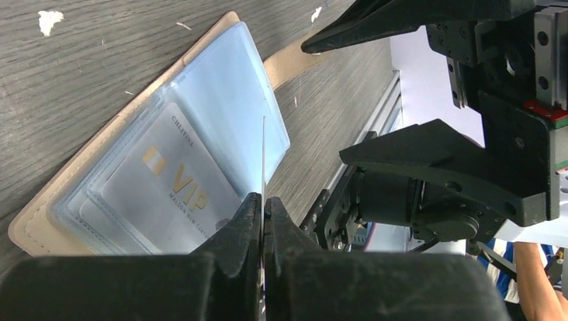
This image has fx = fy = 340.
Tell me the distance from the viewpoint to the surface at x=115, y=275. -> 0.032 m
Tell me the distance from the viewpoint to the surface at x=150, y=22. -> 0.146 m
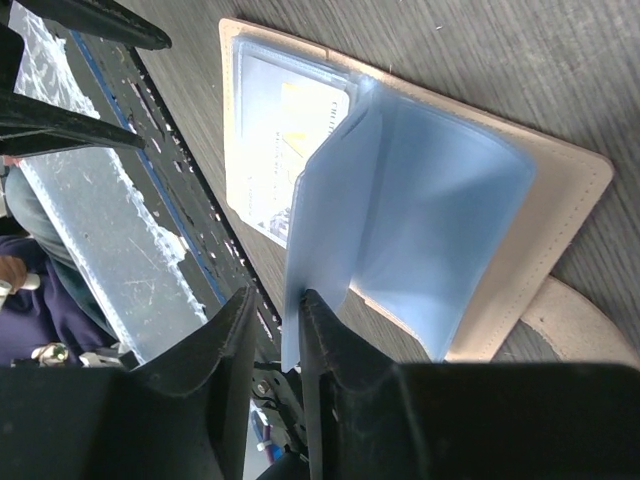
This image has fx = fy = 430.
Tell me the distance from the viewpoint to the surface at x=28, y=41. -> 0.386 m
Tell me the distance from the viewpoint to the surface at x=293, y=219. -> 0.123 m
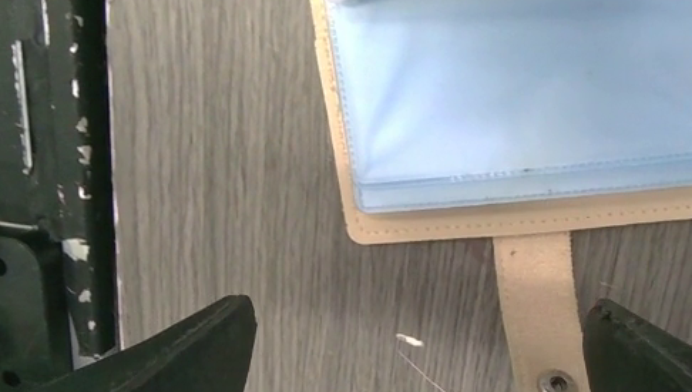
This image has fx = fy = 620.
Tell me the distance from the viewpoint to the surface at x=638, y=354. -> 0.104 m
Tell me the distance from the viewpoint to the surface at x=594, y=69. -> 0.146 m
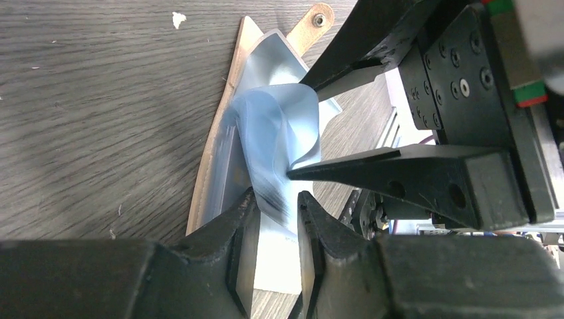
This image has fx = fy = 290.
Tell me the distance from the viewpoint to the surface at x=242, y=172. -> 0.152 m
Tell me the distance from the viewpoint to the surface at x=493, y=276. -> 0.031 m
